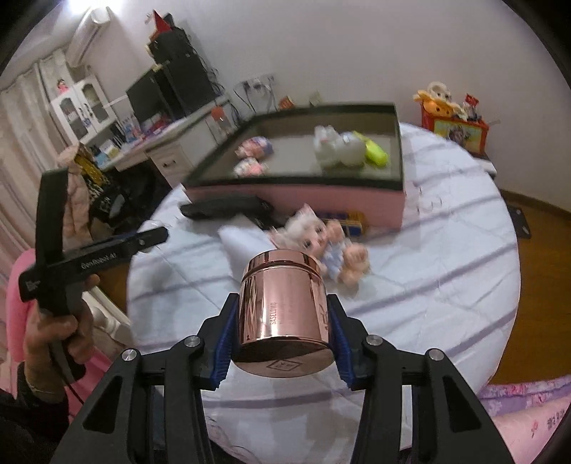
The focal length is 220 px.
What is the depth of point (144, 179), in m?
1.548
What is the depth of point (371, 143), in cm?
27.2
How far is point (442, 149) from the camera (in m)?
0.251
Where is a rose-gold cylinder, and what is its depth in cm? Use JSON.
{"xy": [282, 316], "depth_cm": 8.4}
